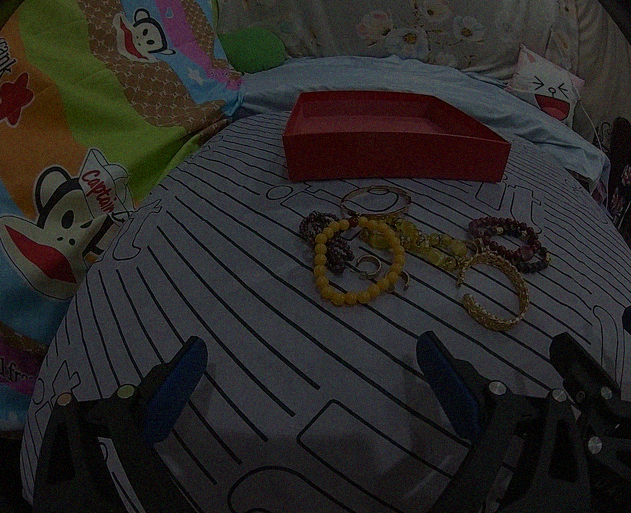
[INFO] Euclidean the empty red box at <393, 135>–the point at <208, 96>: 47.3 cm
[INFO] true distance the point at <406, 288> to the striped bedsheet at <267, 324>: 8.7 cm
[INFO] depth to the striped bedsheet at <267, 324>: 14.3 cm
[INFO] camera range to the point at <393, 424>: 9.9 cm
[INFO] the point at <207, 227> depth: 20.8 cm
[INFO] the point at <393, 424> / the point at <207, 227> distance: 19.9 cm
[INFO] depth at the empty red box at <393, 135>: 20.5 cm
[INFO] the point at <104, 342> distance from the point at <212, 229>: 12.9 cm
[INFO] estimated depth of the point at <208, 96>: 46.2 cm
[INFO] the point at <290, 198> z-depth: 22.6 cm
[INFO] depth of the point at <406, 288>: 15.3 cm
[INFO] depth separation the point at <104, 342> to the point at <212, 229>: 7.4 cm
